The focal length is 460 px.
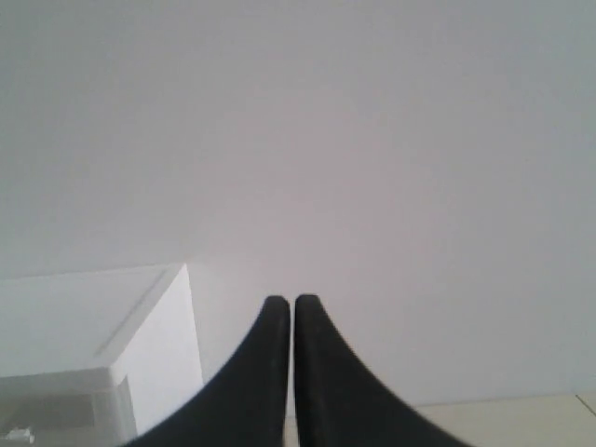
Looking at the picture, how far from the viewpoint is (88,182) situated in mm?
571

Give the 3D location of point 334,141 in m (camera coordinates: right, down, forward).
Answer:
(0.046, -0.077, 0.558)

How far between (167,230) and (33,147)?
18.6 cm

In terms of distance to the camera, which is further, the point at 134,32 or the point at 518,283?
the point at 518,283

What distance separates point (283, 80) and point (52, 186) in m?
0.31

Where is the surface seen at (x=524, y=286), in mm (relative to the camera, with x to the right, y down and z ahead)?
(295, 106, 600)

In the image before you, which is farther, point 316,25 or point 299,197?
point 299,197

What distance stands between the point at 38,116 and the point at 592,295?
729mm

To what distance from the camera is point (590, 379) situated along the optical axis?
24.81 inches

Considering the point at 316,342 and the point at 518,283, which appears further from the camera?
the point at 518,283

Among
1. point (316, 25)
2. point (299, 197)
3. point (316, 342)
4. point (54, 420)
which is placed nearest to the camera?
point (316, 342)

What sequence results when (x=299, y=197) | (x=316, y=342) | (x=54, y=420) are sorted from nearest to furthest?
(x=316, y=342) → (x=54, y=420) → (x=299, y=197)

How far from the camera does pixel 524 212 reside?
578 mm

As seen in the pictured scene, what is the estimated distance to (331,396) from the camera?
7.2 centimetres

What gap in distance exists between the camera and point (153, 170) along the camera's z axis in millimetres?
567

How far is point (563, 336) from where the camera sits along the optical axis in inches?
24.24

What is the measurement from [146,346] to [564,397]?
1.840 ft

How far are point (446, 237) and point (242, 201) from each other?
0.861ft

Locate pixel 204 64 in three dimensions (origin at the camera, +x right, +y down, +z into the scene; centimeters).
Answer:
(-10.8, -16.4, 53.9)

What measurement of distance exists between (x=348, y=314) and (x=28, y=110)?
1.539 ft

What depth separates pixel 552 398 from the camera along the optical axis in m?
0.63

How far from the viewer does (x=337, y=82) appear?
0.54 metres

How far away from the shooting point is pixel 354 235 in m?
0.58
